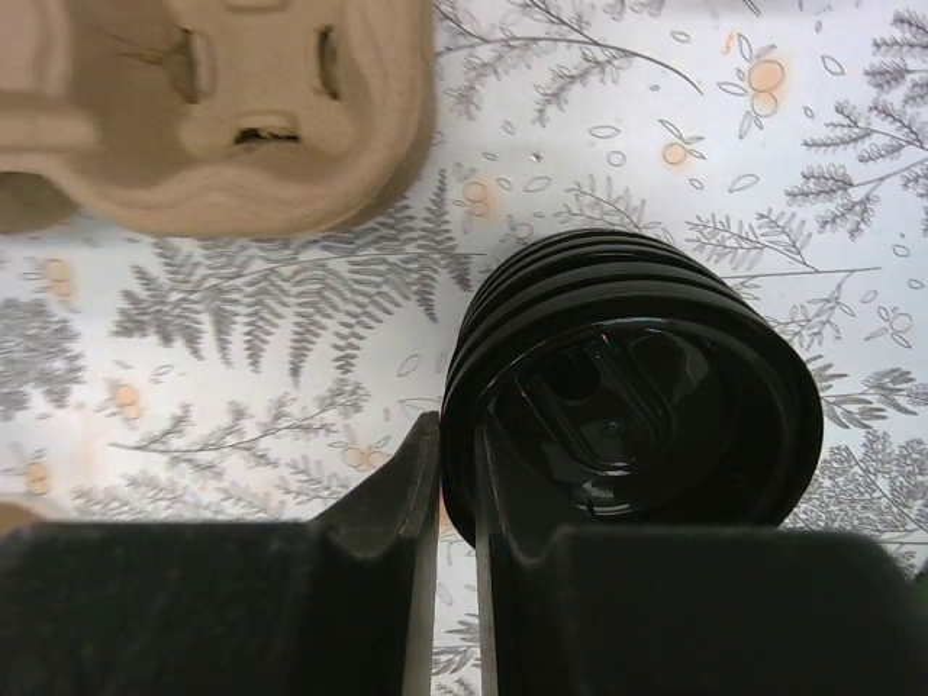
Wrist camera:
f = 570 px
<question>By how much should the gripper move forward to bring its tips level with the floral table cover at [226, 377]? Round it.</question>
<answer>Approx. 7cm</answer>
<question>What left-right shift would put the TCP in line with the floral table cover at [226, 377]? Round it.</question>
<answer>Left 10cm</answer>
